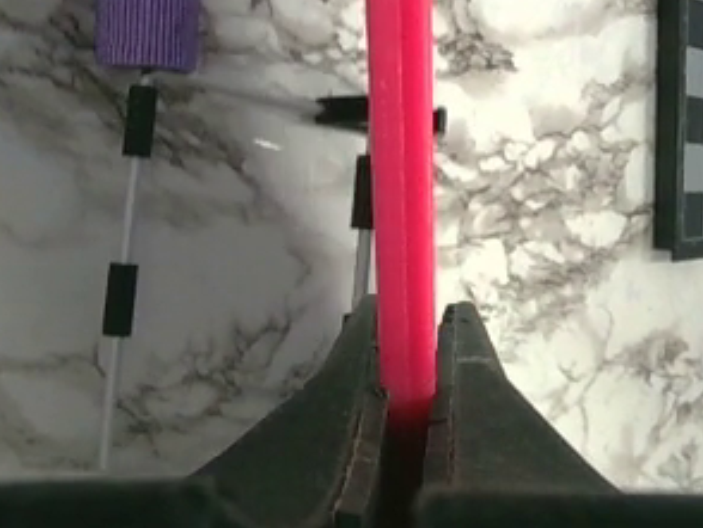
Operator: depth from camera for the spot at (x=625, y=378)
[cm] Number only.
Robot: 65.8
Operator: Is the distance from the camera to the spot at (x=417, y=53) greater than the distance to the spot at (x=65, y=242)?
Robot: No
Operator: What depth would a depth sensor at the camera report for the spot at (x=254, y=149) in cm? Number only.
Robot: 41.6
Operator: Work out how far the spot at (x=132, y=361) is from the camera's viewpoint. [cm] Number only.
Robot: 38.3
Operator: Is the spot at (x=524, y=144) more in the foreground than the spot at (x=63, y=65)?
Robot: No
